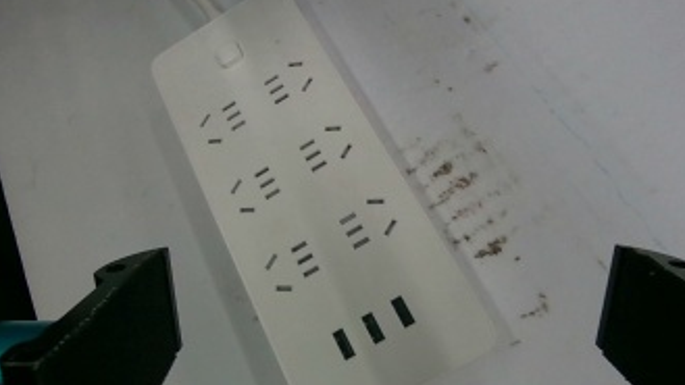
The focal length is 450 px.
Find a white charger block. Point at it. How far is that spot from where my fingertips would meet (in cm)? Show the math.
Where the fingertips would meet: at (374, 263), depth ≈ 11.2 cm
White charger block: at (373, 317), depth ≈ 18.7 cm
Forward = object depth - fingertip depth = 18.7 - 11.2 = 7.5 cm
Right of the fingertips ≈ 0.6 cm
Down from the fingertips ≈ 2.7 cm
Straight-line distance = √(forward² + right² + down²) = √(7.5² + 0.6² + 2.7²) = 8.0 cm
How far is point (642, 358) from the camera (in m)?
0.087
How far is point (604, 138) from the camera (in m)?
0.211
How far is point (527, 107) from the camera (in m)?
0.223
